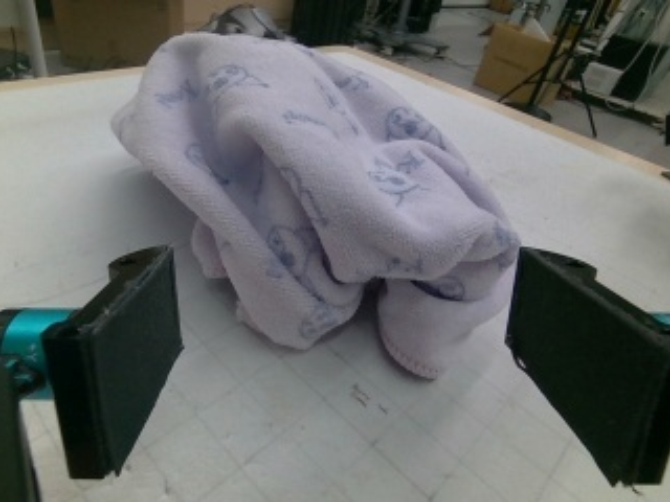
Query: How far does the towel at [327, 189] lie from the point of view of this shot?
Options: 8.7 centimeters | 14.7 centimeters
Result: 14.7 centimeters
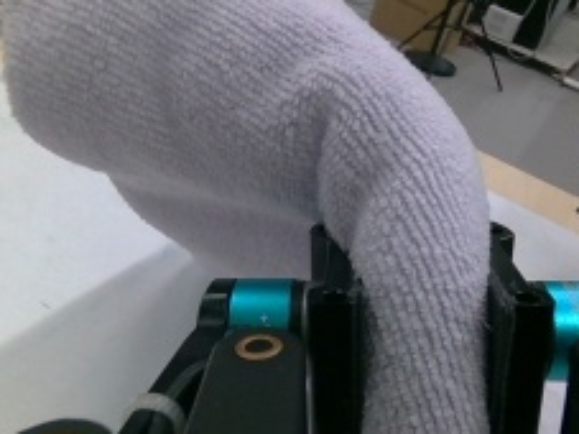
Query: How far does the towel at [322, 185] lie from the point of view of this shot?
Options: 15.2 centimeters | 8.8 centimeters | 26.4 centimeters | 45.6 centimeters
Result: 8.8 centimeters
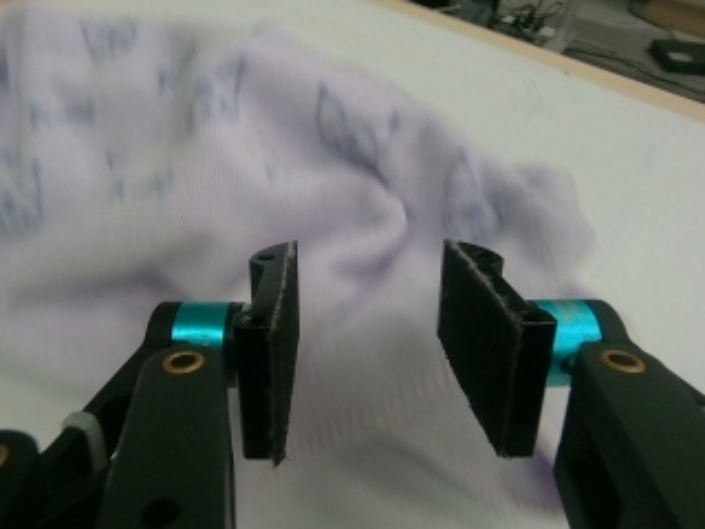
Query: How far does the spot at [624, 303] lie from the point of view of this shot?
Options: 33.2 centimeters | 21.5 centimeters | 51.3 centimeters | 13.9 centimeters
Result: 21.5 centimeters
